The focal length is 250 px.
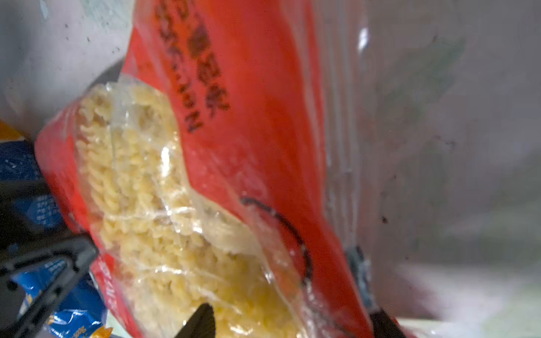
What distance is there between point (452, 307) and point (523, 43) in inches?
3.79

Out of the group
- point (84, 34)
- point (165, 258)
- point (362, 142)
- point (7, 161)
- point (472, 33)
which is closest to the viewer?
point (472, 33)

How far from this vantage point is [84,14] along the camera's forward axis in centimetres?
15.9

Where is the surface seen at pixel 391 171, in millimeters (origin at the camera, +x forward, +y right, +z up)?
(97, 49, -1)

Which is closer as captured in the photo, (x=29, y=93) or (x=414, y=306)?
(x=414, y=306)

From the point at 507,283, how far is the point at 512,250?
0.014m

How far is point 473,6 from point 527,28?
0.015 meters

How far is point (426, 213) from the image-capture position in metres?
0.096

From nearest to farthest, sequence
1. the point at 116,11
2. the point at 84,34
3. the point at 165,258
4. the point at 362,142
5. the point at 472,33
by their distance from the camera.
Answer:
1. the point at 472,33
2. the point at 362,142
3. the point at 165,258
4. the point at 116,11
5. the point at 84,34

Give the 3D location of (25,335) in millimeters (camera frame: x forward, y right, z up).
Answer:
(131, -124, -78)

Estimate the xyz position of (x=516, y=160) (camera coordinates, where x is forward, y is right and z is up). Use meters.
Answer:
(0.076, 0.079, 0.003)

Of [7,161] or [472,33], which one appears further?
[7,161]

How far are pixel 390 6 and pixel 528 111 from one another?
5.2 cm

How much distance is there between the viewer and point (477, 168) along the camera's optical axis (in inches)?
3.24

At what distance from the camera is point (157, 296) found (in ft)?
0.420

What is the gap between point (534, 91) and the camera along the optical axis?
0.226 feet

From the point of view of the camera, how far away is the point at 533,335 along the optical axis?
9.0 cm

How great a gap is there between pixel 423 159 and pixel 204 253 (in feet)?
0.319

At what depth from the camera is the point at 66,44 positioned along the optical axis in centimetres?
17.8

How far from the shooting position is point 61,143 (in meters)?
0.145

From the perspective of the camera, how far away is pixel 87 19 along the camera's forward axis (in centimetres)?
15.9

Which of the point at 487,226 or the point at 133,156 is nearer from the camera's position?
the point at 487,226

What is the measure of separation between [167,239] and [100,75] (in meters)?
0.121
